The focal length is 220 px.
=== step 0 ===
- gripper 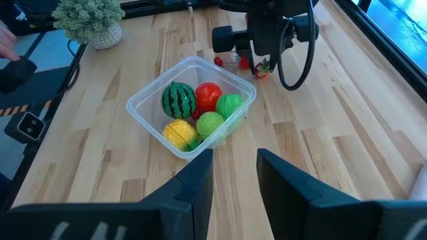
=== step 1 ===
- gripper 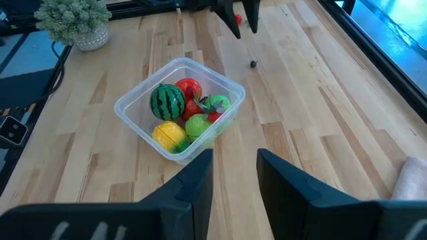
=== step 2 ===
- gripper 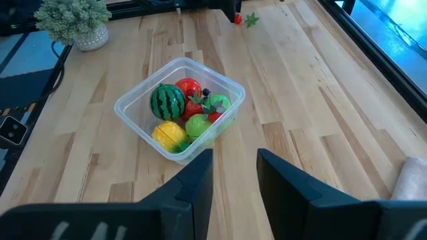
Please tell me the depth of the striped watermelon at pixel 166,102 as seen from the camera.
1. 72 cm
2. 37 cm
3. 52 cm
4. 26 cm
2.
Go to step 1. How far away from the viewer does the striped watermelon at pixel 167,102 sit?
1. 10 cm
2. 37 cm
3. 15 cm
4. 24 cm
2.
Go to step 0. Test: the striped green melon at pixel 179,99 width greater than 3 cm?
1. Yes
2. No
1.
